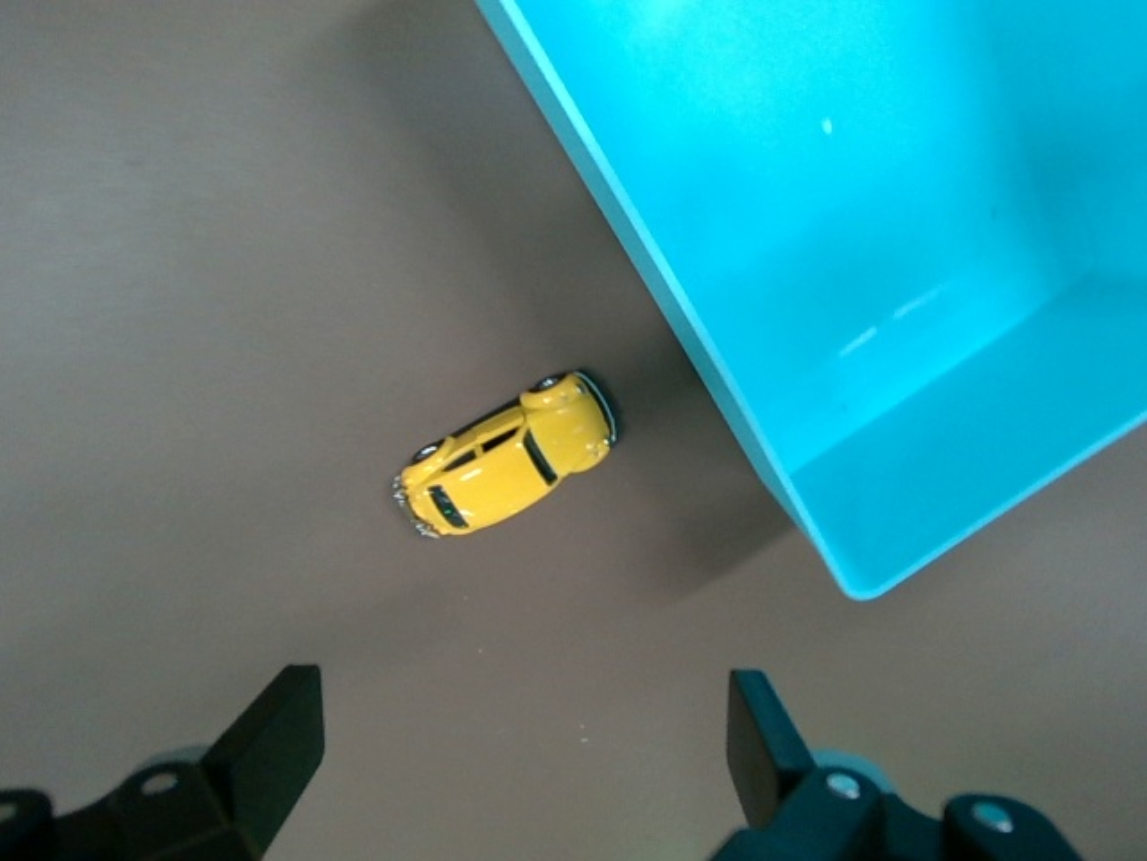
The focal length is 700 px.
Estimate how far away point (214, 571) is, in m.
0.353
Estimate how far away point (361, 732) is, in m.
0.399
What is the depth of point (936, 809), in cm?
50.4
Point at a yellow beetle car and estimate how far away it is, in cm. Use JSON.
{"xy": [472, 479], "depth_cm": 32.8}
